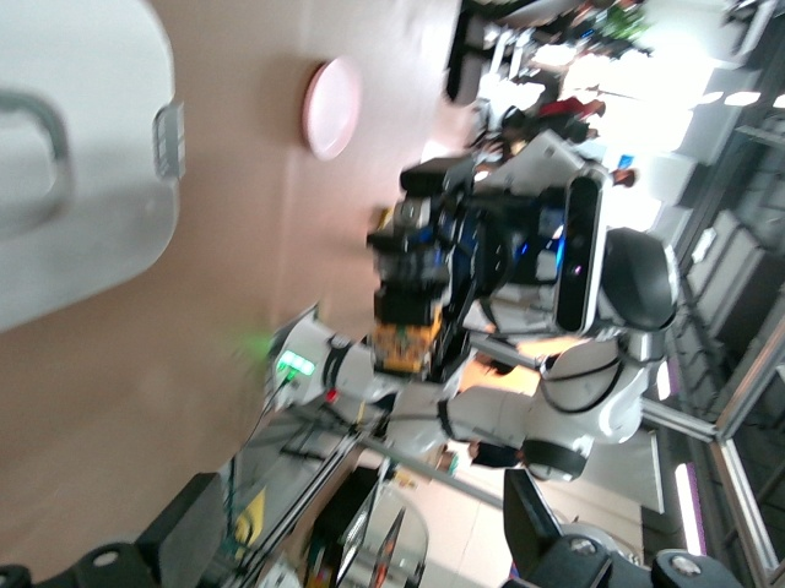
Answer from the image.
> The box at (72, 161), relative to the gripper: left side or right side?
From what I can see, left.
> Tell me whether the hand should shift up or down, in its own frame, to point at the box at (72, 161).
The gripper should go up.
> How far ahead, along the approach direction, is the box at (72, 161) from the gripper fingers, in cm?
Around 19.8 cm to go.
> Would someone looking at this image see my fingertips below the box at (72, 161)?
Yes.
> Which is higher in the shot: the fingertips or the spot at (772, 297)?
In the shot, the spot at (772, 297) appears higher than the fingertips.
